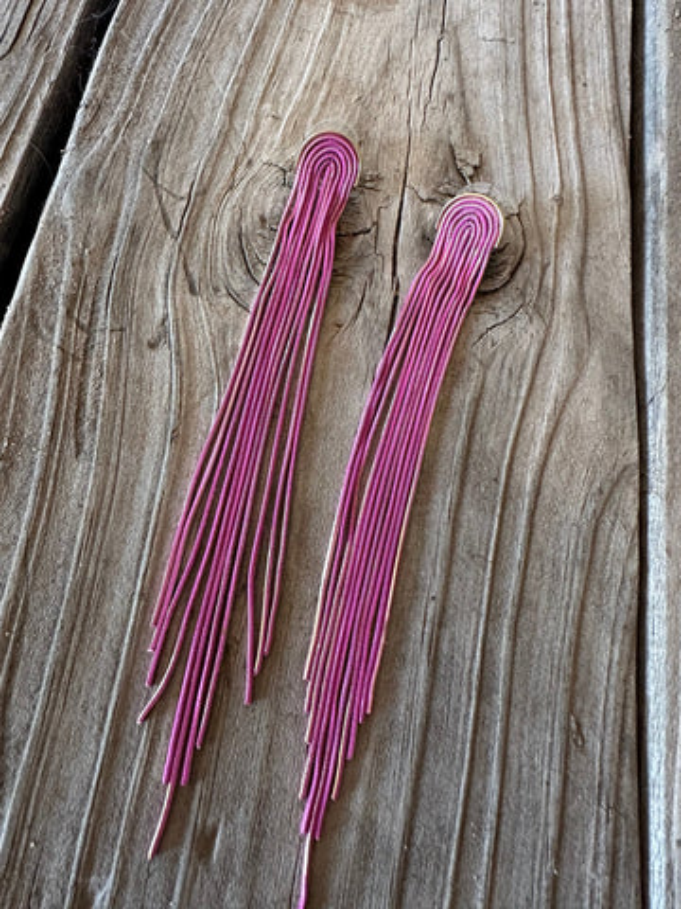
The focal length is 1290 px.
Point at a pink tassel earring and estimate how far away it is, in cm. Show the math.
Pixel: (248, 463)
Edge pixels: (152, 855), (333, 133)
Apparent size = sqrt((333 - 152)^2 + (855 - 133)^2) = 744 px
Real size ≈ 12.0 cm
Distance = focal length * real size / apparent size = 1290 * 12.0 / 744 = 20.8 cm
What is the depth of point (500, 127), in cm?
23.4
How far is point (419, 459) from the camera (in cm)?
20.8
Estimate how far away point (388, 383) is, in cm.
21.3
